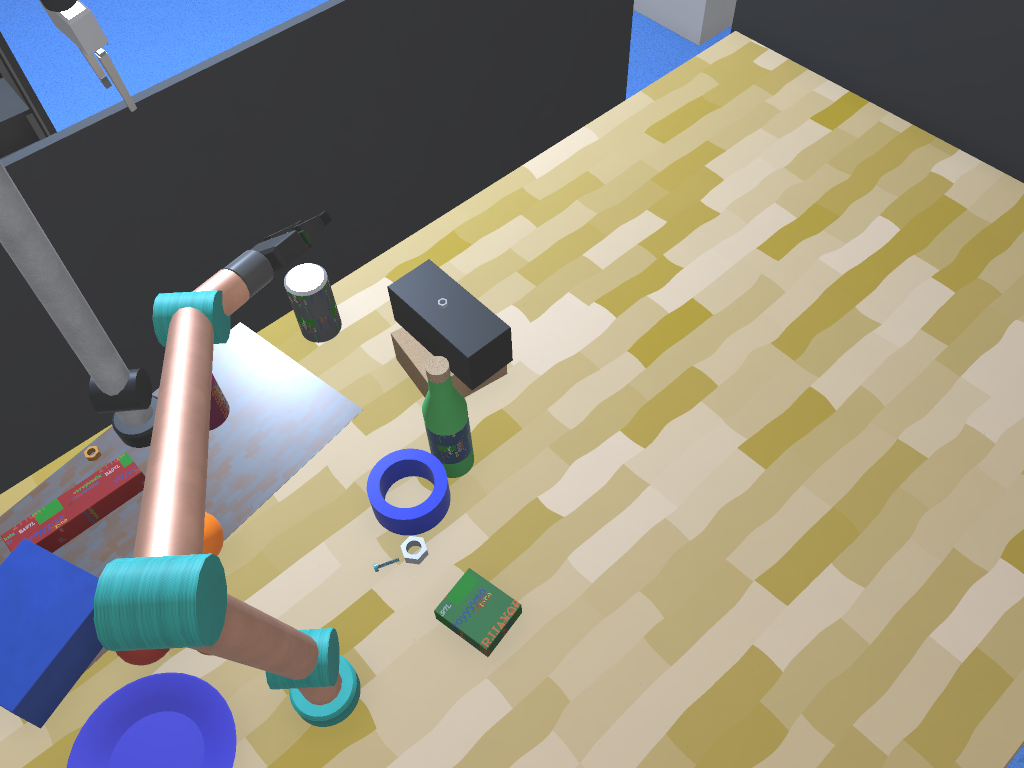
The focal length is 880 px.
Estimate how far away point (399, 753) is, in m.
1.042
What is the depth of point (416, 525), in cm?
118.5
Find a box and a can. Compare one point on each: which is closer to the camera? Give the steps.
Box: at (43, 630), depth ~ 107.0 cm
Can: at (313, 302), depth ~ 132.7 cm
Depths: 107.0 < 132.7
Closer to the camera: box
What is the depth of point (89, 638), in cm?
109.7
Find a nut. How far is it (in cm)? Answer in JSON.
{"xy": [411, 543], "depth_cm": 118.9}
